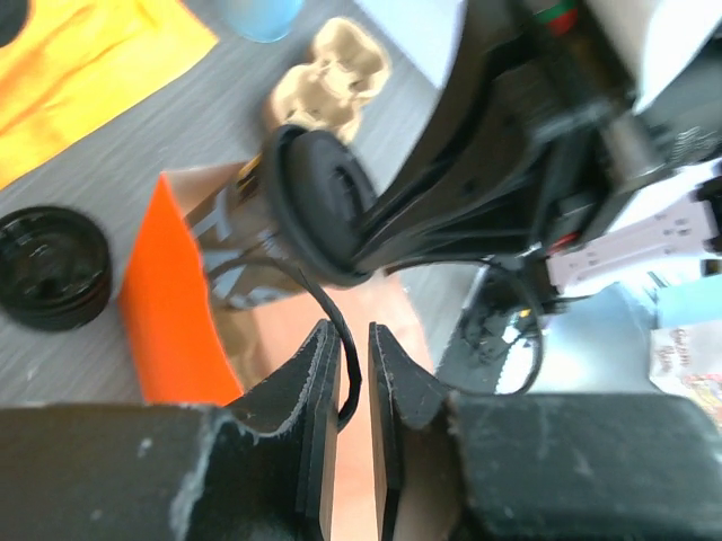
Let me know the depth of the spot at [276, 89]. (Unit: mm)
502 millimeters
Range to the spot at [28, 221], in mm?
342 millimeters
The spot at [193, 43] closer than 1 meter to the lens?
yep
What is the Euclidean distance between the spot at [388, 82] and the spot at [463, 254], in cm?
56.9 centimeters
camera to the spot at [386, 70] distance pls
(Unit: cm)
60.4 centimeters
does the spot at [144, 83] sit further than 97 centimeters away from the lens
nope
